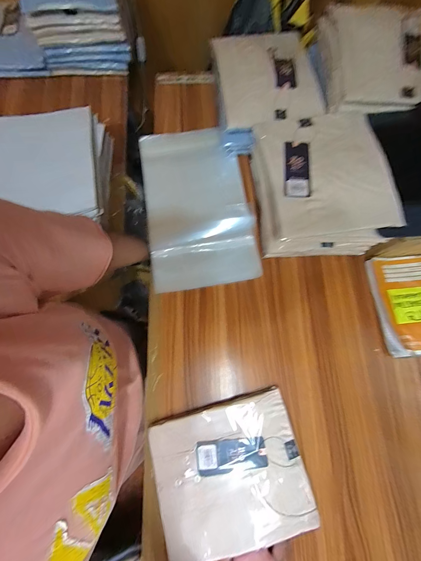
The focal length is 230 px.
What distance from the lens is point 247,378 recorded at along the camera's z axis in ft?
1.50

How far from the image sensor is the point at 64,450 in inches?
7.50

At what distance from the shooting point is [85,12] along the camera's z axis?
53.5cm

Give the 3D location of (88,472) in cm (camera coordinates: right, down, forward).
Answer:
(-11.0, 17.3, 20.7)

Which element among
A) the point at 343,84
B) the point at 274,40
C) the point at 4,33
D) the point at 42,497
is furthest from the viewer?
the point at 4,33

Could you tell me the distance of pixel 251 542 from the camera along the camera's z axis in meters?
0.36

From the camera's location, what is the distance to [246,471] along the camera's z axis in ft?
1.30

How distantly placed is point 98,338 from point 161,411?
0.27 metres

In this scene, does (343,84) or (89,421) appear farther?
(343,84)

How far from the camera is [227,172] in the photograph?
0.56m

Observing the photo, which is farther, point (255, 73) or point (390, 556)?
point (255, 73)

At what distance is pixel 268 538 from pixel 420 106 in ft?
2.69

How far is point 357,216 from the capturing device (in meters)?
0.39

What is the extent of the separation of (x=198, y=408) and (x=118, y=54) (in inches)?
35.14

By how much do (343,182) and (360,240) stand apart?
0.11 m

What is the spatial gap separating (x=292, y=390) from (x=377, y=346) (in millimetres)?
196

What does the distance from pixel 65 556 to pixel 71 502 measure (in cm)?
3.3

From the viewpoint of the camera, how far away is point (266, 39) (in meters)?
0.54

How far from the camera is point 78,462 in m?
0.20

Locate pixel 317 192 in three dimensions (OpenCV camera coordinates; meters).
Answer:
(0.185, -0.151, 0.397)

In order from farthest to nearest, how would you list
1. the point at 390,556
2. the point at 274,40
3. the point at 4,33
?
the point at 4,33, the point at 274,40, the point at 390,556

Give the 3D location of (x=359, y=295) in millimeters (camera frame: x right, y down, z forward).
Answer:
(316, 33, 488)

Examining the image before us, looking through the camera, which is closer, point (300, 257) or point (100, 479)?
point (100, 479)
